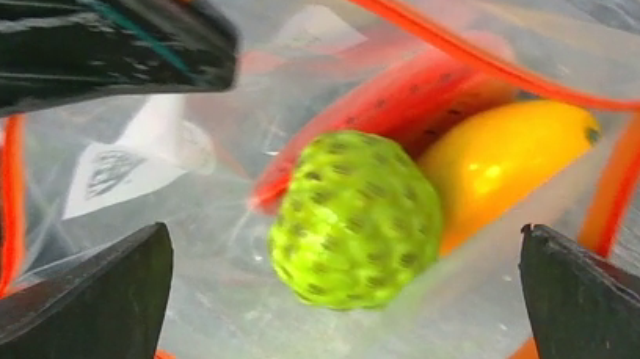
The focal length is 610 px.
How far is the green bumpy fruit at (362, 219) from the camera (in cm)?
24.6
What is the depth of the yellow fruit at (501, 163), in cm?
27.6
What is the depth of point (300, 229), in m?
0.24
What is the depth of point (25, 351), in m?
0.08
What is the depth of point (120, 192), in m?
0.45
